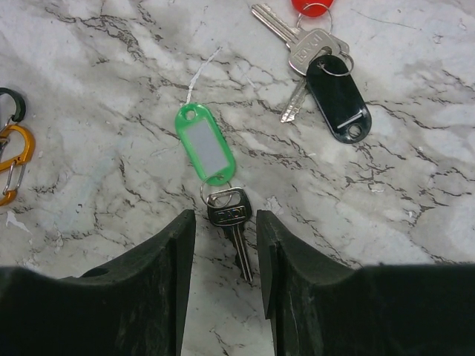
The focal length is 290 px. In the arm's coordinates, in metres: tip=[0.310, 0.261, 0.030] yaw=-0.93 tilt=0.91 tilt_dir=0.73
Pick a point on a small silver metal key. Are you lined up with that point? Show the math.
Small silver metal key: at (228, 211)
Spot straight below the gripper: (228, 213)
Error right in the picture: about 0.000 m
Error up in the picture: about 0.000 m
Picture right, in the arm's axes = (cos(yaw), sin(yaw)) = (cos(-0.93), sin(-0.93)) = (0.598, -0.802)
Picture up, in the arm's axes = (-sin(yaw), cos(yaw)) = (0.802, 0.598)
Move = error right * picture right + error up * picture up = 0.000 * (0.598, -0.802) + 0.000 * (0.802, 0.598) = (0.000, 0.000) m
Goal = tip + move = (0.310, 0.261) + (0.000, 0.000) = (0.310, 0.261) m
Length of the move = sqrt(0.000^2 + 0.000^2) = 0.000 m
Lined up (within 0.02 m)? 0.000 < 0.02, so yes
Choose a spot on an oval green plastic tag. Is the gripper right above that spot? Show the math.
Oval green plastic tag: at (204, 152)
Spot straight below the gripper: (228, 213)
Error right in the picture: about -0.013 m
Error up in the picture: about 0.034 m
Picture right, in the arm's axes = (cos(yaw), sin(yaw)) = (cos(-0.93), sin(-0.93)) = (0.598, -0.802)
Picture up, in the arm's axes = (-sin(yaw), cos(yaw)) = (0.802, 0.598)
Move = error right * picture right + error up * picture up = -0.013 * (0.598, -0.802) + 0.034 * (0.802, 0.598) = (0.019, 0.031) m
Goal = tip + move = (0.310, 0.261) + (0.019, 0.031) = (0.329, 0.292) m
Length of the move = sqrt(0.019^2 + 0.031^2) = 0.036 m
Lined up (within 0.02 m)? 0.036 >= 0.02, so no
